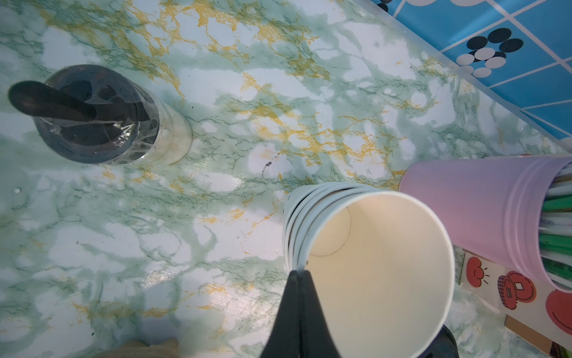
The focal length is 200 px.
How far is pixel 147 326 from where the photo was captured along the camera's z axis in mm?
239

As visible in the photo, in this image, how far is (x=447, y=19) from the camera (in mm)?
299

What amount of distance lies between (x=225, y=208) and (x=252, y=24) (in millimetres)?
224

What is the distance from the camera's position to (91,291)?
226 millimetres

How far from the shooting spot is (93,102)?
0.128 meters

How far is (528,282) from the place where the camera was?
0.853ft

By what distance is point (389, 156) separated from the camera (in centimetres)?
30.6

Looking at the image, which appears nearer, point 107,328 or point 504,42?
point 107,328

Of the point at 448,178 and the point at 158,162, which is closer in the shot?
the point at 158,162

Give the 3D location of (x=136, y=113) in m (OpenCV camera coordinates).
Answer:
(-0.112, -0.033, 0.137)

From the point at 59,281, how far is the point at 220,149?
21.7cm

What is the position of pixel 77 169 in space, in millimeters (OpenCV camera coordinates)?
(-246, 4, 222)

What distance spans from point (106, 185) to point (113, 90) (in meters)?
0.151

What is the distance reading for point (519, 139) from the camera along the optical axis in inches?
14.28

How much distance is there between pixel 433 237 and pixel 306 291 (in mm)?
82

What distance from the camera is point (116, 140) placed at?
135 mm

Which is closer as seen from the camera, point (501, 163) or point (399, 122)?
point (501, 163)
